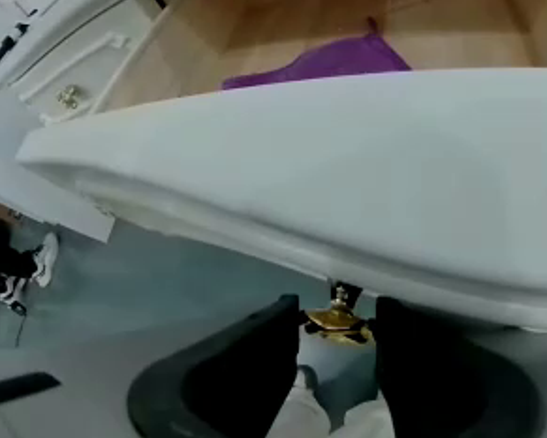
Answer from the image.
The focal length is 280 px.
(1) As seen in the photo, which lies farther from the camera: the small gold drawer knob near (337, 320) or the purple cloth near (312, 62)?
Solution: My answer is the purple cloth.
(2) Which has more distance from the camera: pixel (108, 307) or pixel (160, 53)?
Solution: Probably pixel (108, 307).
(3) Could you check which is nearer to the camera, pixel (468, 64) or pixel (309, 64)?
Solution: Pixel (468, 64).
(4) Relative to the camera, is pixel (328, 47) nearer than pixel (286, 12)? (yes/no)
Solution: Yes
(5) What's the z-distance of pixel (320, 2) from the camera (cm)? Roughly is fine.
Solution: Depth: 23cm.
